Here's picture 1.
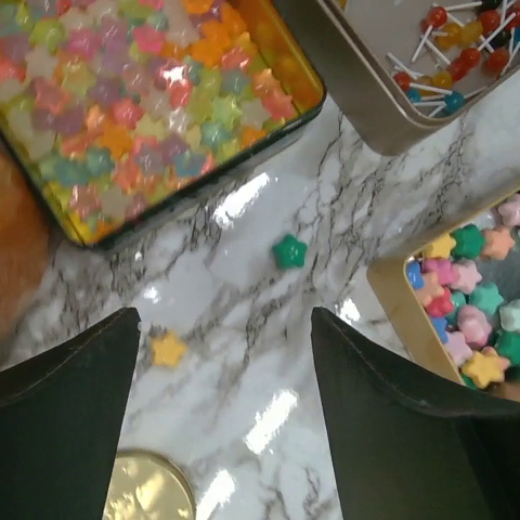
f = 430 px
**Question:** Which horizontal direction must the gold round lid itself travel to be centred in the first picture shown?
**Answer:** right

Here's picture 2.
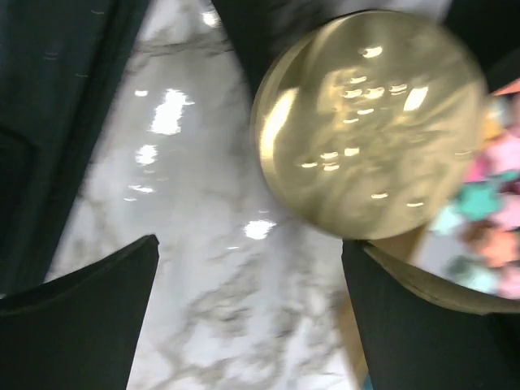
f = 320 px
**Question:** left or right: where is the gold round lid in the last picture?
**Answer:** right

